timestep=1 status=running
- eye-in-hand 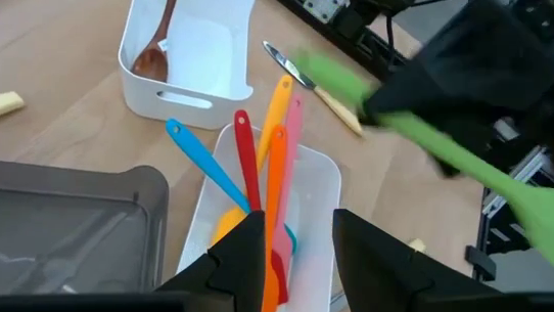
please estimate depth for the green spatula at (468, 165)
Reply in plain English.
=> Along the camera's viewing axis, the green spatula at (468, 165) is 16.3 centimeters out.
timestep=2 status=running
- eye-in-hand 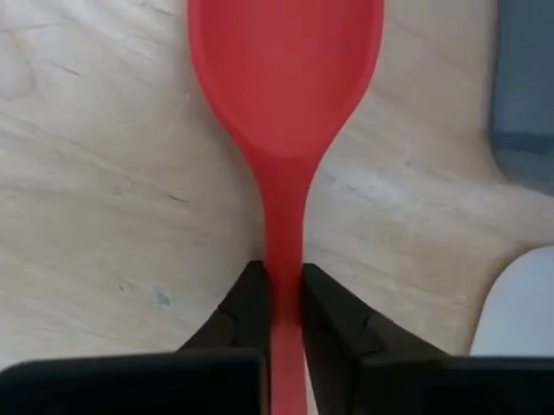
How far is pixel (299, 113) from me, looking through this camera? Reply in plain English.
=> The image puts pixel (299, 113) at a depth of 9.3 centimeters.
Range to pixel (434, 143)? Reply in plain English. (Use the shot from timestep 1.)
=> The z-distance from the camera to pixel (434, 143) is 17.3 centimeters.
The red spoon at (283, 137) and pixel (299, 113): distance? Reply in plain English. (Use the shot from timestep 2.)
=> The red spoon at (283, 137) and pixel (299, 113) sit about 0.7 centimeters from each other.
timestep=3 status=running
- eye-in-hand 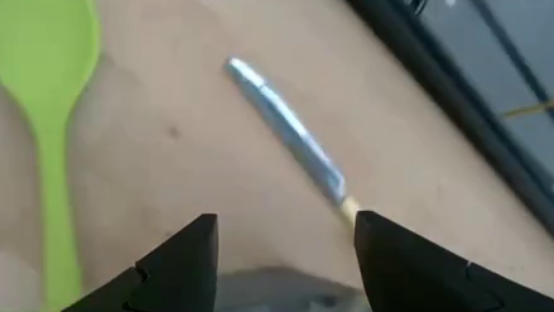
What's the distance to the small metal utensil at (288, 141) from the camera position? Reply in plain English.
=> The small metal utensil at (288, 141) lies at roughly 23.5 centimeters from the camera.
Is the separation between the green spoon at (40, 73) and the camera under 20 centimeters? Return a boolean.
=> true
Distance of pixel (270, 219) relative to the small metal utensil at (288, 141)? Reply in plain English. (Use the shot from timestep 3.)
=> Measured point to point, the small metal utensil at (288, 141) and pixel (270, 219) are 4.6 centimeters apart.
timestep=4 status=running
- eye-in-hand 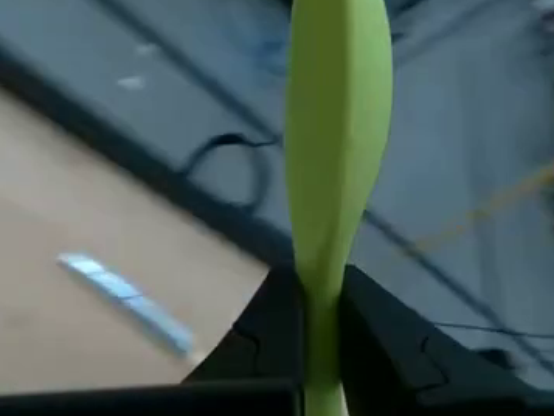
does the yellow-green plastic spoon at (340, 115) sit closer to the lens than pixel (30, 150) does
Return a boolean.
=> true
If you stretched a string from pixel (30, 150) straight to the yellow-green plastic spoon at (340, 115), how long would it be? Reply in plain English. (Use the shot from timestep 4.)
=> The segment joining pixel (30, 150) and the yellow-green plastic spoon at (340, 115) has a length of 29.2 centimeters.
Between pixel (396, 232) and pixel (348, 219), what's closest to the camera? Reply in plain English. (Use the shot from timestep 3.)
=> Comparing how far pixel (396, 232) and pixel (348, 219) are from the camera, the nearer is pixel (396, 232).
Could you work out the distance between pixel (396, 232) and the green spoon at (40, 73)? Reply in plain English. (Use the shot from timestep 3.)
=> A straight line from pixel (396, 232) to the green spoon at (40, 73) would be 14.6 centimeters long.
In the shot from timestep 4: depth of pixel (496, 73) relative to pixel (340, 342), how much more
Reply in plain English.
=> The camera's distance to pixel (496, 73) is greater than its distance to pixel (340, 342) by 400.4 centimeters.
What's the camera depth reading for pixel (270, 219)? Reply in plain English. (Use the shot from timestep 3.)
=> The estimated depth of pixel (270, 219) from the camera is 23.5 centimeters.
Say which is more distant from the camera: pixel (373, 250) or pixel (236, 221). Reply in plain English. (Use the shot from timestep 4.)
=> Depth comparison of pixel (373, 250) and pixel (236, 221): the farther is pixel (373, 250).
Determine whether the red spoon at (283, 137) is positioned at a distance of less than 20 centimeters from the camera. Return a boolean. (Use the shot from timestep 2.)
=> true
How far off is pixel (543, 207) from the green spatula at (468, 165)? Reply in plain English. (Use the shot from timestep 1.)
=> Straight-line distance, the green spatula at (468, 165) to pixel (543, 207): 3.5 centimeters.
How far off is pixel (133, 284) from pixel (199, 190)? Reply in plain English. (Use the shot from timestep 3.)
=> The 3D distance between pixel (199, 190) and pixel (133, 284) comes to 14.6 centimeters.
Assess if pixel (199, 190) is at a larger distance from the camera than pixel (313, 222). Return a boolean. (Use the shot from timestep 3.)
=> false
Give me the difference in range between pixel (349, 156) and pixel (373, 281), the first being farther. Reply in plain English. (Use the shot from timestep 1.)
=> The distance from the camera to pixel (349, 156) exceeds that to pixel (373, 281) by 41.4 centimeters.
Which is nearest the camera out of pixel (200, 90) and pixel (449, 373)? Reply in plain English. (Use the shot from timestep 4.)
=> Measured from the camera, the closer of pixel (200, 90) and pixel (449, 373) is pixel (449, 373).
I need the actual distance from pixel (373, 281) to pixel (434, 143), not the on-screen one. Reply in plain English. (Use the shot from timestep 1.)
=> The distance separating pixel (373, 281) and pixel (434, 143) is roughly 12.1 centimeters.
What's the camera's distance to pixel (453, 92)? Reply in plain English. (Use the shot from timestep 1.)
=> The distance between the lens and pixel (453, 92) is 16.8 centimeters.
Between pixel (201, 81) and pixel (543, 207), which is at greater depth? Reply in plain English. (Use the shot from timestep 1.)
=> Between pixel (201, 81) and pixel (543, 207), the greater distance from the camera belongs to pixel (201, 81).
